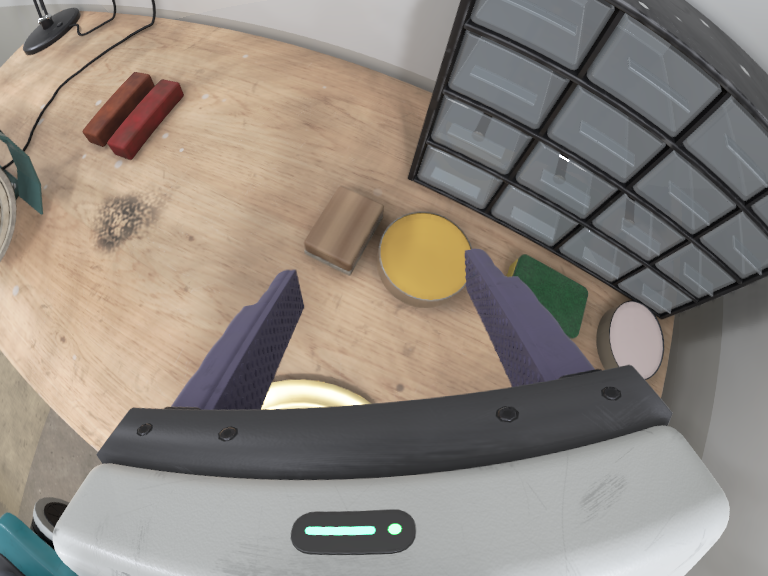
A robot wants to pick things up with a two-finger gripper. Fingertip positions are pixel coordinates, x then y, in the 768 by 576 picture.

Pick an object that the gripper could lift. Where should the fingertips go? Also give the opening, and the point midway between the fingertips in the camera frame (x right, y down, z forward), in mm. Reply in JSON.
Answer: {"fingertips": [[314, 217], [376, 248]], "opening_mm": 76, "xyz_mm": [-42, -59, 401]}

